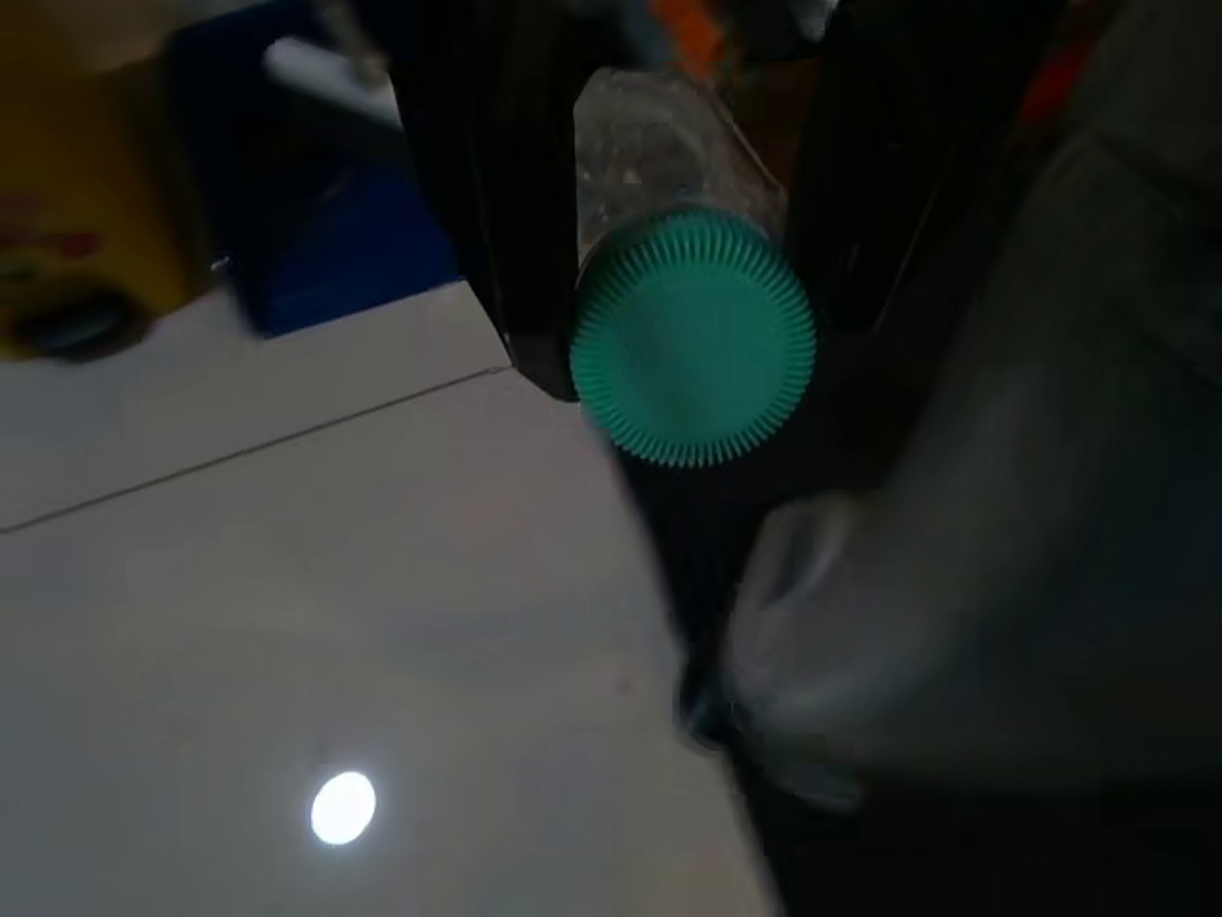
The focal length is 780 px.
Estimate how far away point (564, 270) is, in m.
0.08
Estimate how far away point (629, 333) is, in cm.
9.2
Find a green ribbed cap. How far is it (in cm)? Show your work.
Pixel: (694, 339)
Edge pixels: (573, 338), (814, 338)
Size in the image = 814 − 573 = 241 px
Real size ≈ 2.9 cm
Depth = focal length × real size ÷ size in the image = 780 × 2.9 ÷ 241 = 9.4 cm
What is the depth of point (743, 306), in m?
0.09
